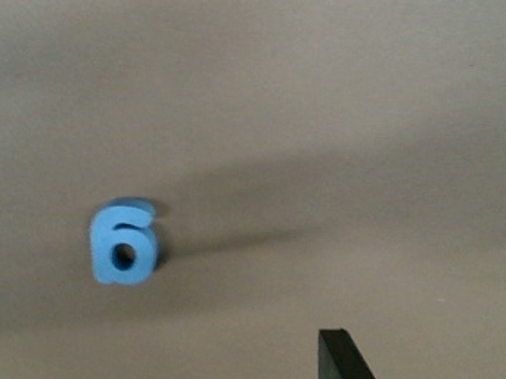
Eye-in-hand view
The left-right offset of the small blue letter with respect to the end effector is 0.014 m left.
The gripper's remaining advance to be level with the small blue letter is 0.059 m.
